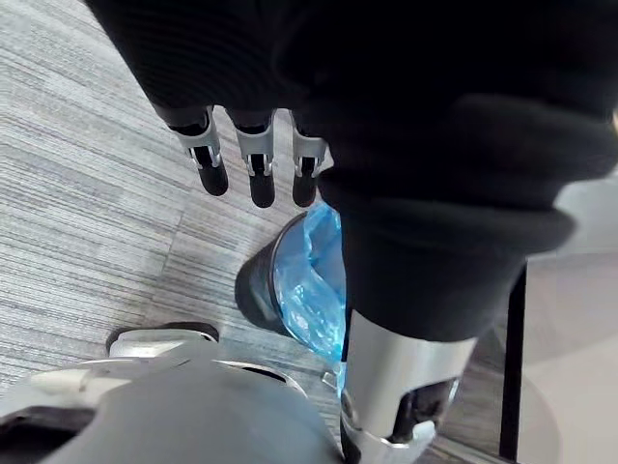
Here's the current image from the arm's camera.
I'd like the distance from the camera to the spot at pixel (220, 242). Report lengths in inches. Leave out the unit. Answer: 23.4
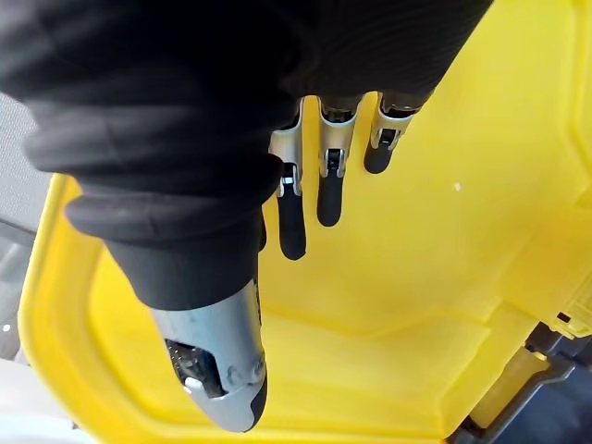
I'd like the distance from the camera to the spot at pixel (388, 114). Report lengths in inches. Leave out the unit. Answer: 4.9
